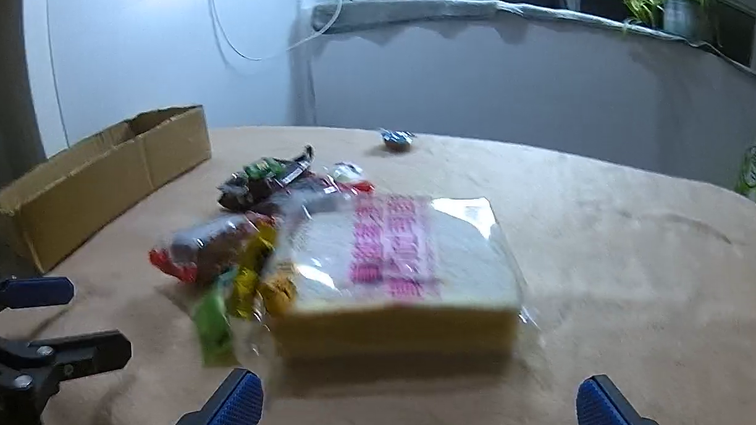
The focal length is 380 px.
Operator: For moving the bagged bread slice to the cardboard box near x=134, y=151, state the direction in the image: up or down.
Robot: Up.
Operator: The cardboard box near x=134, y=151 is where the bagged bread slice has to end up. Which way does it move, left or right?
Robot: Left.
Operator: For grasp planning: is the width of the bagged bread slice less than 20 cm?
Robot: Yep.
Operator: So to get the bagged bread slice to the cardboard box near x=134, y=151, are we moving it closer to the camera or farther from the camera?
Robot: Farther.
